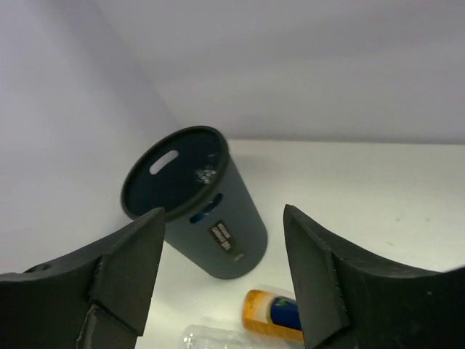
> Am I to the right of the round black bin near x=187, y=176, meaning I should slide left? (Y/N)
Y
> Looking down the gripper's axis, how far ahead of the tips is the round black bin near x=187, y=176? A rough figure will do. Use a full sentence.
Only counting the approach direction, the round black bin near x=187, y=176 is forward of the fingertip plane by 11 in.
